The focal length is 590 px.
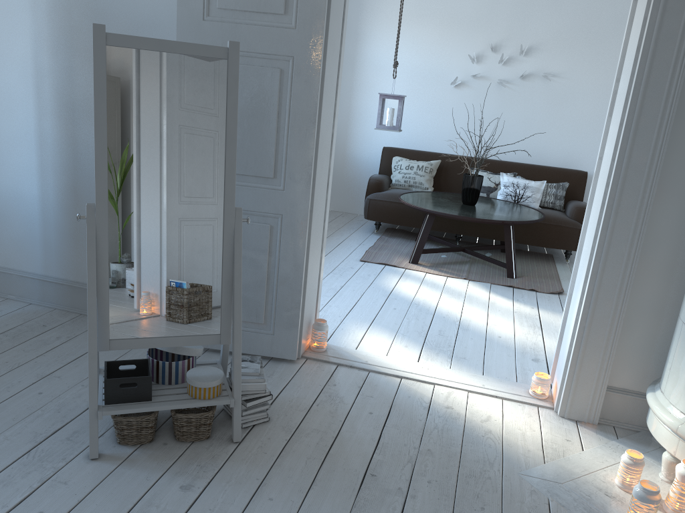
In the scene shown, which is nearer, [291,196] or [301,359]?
[291,196]

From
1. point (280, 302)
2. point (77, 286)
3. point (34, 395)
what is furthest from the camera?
point (77, 286)

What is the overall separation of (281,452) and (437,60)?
202 inches

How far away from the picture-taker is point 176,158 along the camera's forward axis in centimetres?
214

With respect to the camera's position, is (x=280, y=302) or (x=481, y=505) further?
(x=280, y=302)

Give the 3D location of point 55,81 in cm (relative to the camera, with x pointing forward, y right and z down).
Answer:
(309, -149, -97)

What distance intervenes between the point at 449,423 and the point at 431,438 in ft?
0.56

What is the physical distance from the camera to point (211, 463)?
219cm

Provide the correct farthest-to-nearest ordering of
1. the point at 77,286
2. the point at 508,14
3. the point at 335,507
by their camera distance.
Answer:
the point at 508,14, the point at 77,286, the point at 335,507

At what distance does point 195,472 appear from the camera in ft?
6.98

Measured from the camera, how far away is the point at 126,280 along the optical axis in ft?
7.12

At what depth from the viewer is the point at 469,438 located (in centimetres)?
253

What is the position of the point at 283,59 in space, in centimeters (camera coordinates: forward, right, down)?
(264, -26, -93)

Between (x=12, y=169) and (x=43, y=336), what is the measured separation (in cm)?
98

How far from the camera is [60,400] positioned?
2491 millimetres

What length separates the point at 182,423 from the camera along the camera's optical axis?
2.26m

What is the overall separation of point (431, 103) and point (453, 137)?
17.4 inches

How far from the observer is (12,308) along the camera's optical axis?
3.37 metres

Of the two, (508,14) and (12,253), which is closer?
(12,253)

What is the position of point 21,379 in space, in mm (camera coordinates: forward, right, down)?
(2630, -1422, 496)

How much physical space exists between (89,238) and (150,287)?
0.91ft

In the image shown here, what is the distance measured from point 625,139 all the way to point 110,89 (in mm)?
1996

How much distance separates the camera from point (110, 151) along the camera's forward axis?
6.76ft
